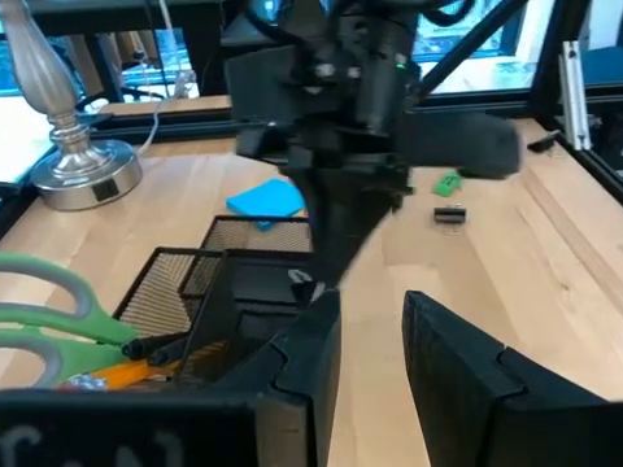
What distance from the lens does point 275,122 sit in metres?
0.216

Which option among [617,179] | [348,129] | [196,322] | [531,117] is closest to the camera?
[348,129]

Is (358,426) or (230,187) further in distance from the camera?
(230,187)

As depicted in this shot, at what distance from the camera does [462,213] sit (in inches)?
17.90

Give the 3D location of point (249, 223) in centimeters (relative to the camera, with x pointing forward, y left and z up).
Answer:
(47.5, 6.9, 1.1)

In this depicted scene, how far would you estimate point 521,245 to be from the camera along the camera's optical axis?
42.3cm

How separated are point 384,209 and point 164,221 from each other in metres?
0.326

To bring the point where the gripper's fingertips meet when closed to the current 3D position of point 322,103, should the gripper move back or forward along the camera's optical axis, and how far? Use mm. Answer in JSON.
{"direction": "forward", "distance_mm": 101}

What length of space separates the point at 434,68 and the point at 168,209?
1.374ft

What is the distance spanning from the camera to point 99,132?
2.182 ft

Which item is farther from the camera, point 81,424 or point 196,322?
point 196,322

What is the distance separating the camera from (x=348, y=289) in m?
0.391

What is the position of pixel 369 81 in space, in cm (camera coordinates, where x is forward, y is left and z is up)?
(21.4, -3.0, 7.8)

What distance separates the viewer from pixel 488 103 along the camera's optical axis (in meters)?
0.660

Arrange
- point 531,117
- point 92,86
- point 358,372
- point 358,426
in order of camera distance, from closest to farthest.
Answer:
point 358,426
point 358,372
point 531,117
point 92,86

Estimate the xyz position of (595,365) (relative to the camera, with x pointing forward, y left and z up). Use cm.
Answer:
(31.2, -21.8, -10.1)

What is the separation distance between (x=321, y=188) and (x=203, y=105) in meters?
0.570

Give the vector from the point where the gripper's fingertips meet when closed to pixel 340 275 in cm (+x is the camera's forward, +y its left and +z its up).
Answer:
(15.5, -0.5, -0.6)

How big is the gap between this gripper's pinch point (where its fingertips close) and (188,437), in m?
0.077

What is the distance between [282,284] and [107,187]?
0.926 ft

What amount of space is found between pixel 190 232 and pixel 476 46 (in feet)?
1.487

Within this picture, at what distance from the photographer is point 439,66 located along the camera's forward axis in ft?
1.957

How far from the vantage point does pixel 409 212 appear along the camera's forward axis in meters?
0.479

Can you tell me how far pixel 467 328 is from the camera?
3.16 inches

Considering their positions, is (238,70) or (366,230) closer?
(238,70)

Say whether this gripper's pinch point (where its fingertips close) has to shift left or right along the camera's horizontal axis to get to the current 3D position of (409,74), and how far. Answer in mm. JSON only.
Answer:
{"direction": "right", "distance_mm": 43}

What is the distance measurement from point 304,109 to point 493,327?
0.820ft
